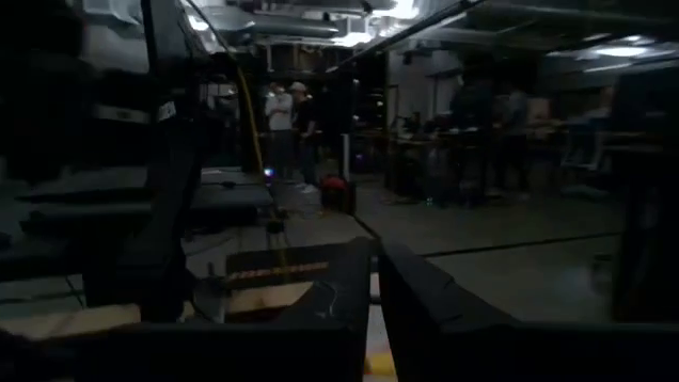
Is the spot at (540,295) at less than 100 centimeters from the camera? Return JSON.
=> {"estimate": false}
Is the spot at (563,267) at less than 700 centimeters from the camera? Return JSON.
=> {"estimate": true}
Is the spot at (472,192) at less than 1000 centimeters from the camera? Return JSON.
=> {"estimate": true}
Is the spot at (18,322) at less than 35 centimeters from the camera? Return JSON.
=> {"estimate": false}
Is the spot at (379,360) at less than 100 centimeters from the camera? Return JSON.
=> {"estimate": true}
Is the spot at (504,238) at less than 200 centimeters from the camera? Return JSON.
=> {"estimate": false}
